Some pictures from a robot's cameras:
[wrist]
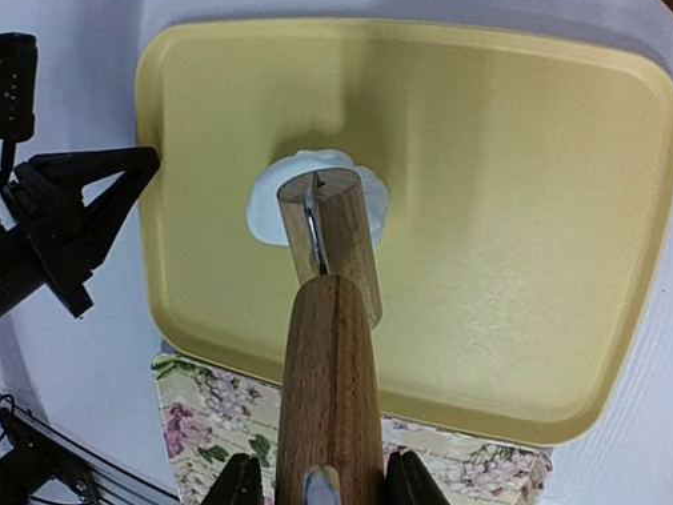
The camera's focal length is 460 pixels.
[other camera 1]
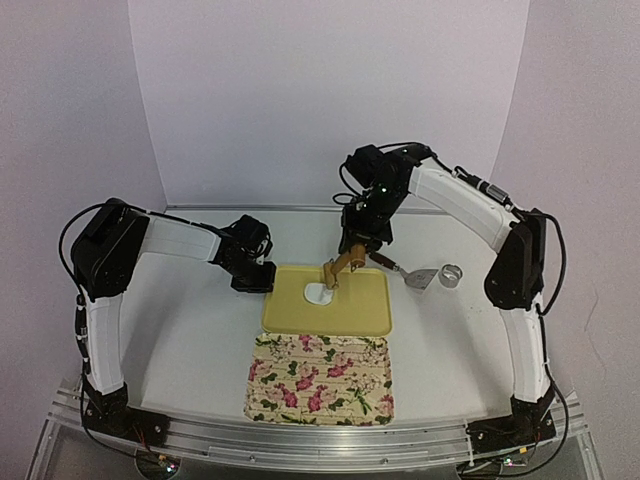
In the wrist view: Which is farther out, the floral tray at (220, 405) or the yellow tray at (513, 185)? the floral tray
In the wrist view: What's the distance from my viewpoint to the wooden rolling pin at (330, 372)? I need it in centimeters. 10.1 centimeters
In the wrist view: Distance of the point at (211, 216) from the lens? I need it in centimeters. 28.3 centimeters
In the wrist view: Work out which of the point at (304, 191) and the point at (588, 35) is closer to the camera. the point at (304, 191)
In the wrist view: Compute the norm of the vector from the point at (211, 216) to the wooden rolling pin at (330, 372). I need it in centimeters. 20.4 centimeters
